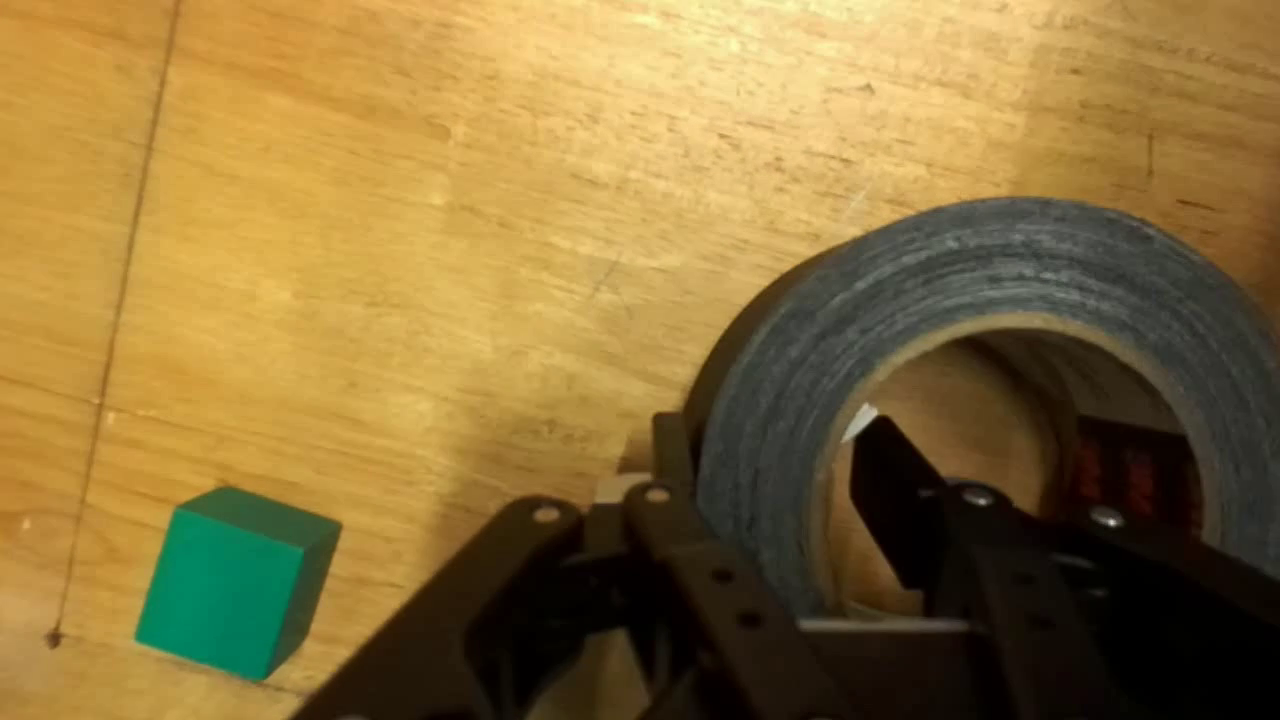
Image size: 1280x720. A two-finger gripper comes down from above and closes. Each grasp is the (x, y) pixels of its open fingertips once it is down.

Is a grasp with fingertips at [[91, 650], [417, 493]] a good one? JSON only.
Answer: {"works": true}

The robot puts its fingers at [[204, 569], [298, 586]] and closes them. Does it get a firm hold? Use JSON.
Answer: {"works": false, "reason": "too_narrow"}

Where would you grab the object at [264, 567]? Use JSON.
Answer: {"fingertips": [[147, 535], [360, 607]]}

